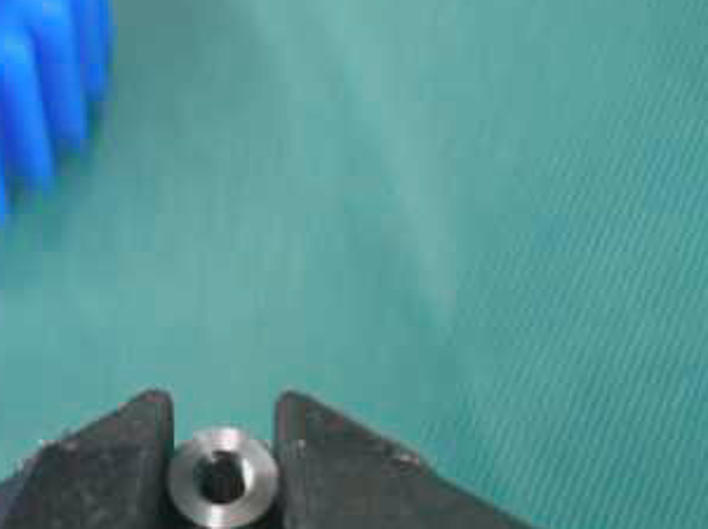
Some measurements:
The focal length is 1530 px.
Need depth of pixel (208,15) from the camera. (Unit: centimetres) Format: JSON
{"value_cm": 26.7}
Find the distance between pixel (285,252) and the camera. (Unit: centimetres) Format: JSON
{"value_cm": 24.2}
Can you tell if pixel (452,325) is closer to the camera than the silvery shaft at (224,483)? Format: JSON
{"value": false}
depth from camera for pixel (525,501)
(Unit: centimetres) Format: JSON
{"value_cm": 22.1}
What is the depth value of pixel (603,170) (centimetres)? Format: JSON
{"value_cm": 25.4}
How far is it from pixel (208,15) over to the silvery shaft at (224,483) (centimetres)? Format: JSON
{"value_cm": 13.8}
